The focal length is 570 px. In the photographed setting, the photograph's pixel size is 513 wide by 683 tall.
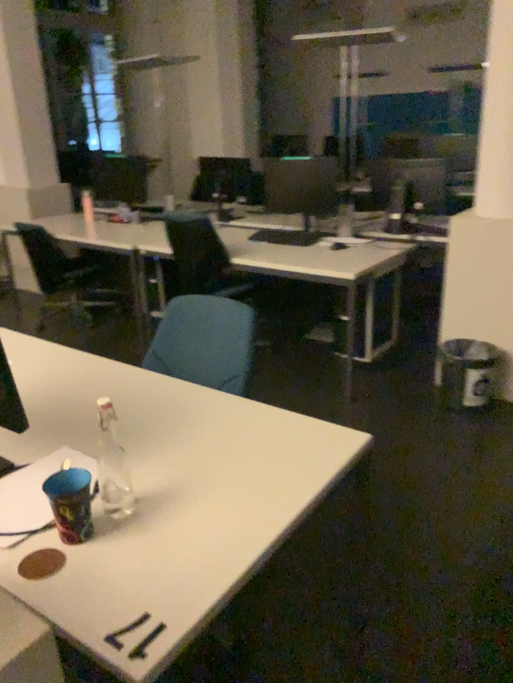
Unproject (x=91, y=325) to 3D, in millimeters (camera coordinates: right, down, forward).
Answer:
(-1286, -67, 4465)

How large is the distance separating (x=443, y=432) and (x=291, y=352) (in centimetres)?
128

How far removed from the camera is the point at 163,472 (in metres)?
1.29

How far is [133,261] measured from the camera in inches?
154

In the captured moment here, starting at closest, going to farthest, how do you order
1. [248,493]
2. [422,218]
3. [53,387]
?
[248,493]
[53,387]
[422,218]

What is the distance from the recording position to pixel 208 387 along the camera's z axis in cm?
181

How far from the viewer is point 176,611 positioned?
0.92 m

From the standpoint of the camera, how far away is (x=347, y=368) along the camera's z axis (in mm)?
3340

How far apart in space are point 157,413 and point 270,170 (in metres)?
2.64

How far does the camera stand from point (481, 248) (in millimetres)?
2916

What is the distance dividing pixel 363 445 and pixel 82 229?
3686 mm

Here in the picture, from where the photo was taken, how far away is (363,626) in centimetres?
174

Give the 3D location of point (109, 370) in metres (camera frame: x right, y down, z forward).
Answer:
(-0.47, 0.12, 1.83)

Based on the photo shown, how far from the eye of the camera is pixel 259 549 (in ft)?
3.45

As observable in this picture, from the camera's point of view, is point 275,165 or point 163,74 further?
point 163,74

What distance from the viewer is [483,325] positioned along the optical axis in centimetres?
303

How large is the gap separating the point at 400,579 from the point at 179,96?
3.80 metres

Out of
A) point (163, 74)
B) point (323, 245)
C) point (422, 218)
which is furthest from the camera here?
point (163, 74)

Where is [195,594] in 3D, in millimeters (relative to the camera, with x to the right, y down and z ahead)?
(-100, 435, 952)

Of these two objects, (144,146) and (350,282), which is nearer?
(350,282)

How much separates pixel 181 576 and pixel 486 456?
6.51 ft

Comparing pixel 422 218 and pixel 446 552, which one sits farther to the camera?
pixel 422 218

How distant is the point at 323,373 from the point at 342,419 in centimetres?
59
